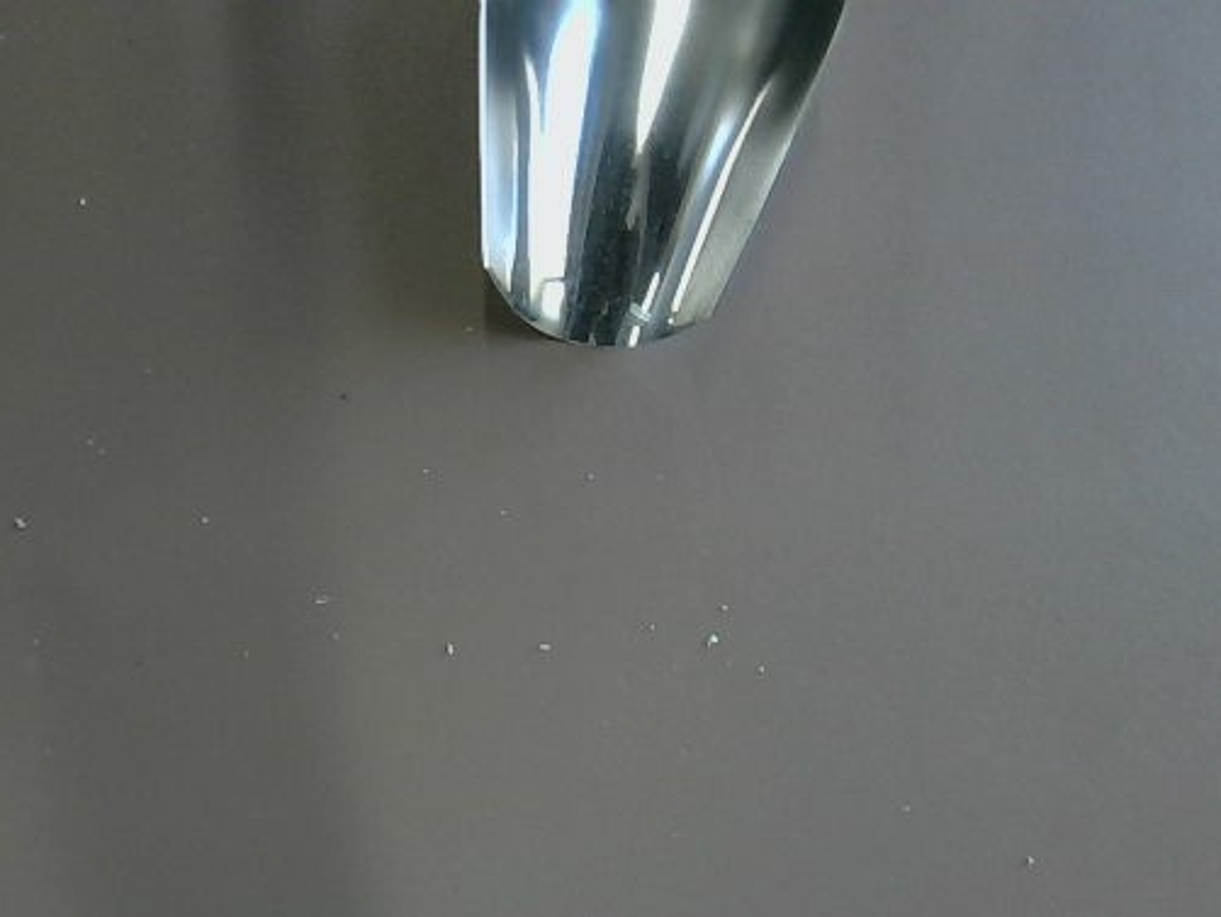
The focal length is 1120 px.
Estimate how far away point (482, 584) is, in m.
0.345
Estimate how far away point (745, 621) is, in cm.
34.5
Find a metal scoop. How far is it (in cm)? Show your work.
Position in the image: (638, 120)
Opposite edges: (482, 173), (774, 173)
Size in pixels = 774 - 482 = 292 px
Real size ~ 8.1 cm
Distance from the camera = focal length * real size / size in pixels = 1120 * 8.1 / 292 = 31.1 cm
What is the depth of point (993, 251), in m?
0.335
